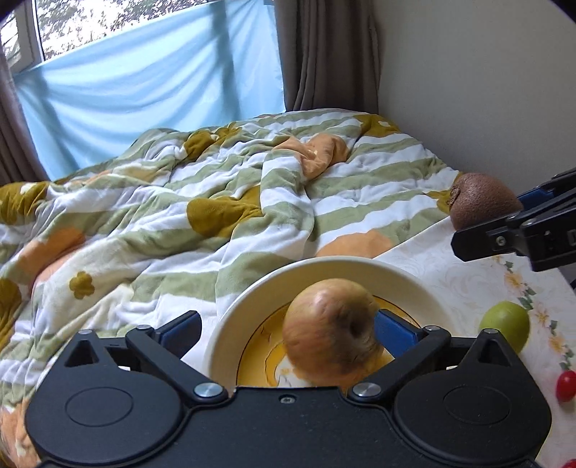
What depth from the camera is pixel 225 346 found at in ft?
0.60

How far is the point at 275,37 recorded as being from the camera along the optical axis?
97.2 centimetres

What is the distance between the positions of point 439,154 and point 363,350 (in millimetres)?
1002

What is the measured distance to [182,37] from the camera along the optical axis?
2.708 feet

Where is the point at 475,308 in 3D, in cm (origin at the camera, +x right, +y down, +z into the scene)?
(18.2, 5.5, 20.9)

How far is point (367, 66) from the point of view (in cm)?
96.6

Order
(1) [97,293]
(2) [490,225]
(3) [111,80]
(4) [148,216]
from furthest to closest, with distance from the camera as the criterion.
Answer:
(3) [111,80] > (4) [148,216] > (1) [97,293] > (2) [490,225]

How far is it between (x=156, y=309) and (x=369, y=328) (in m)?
0.41

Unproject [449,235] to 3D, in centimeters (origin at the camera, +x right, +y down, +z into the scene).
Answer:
(19.5, -1.9, 28.2)

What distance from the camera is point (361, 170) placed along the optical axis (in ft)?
2.28

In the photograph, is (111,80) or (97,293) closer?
(97,293)

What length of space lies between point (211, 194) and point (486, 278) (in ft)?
2.08

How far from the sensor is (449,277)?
0.781ft

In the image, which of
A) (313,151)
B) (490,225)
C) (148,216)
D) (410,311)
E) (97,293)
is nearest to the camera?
(490,225)

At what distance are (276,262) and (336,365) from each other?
0.30 m

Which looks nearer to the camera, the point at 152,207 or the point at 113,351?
the point at 113,351

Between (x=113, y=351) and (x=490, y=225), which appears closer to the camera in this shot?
(x=113, y=351)

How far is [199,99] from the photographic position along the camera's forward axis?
1060 millimetres

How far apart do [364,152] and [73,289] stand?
0.84 meters

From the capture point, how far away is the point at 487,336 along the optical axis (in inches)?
3.08

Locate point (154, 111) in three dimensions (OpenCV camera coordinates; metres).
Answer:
(-0.618, -0.648, 1.008)

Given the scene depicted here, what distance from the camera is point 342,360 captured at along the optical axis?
0.14 m

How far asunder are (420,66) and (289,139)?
0.61 meters
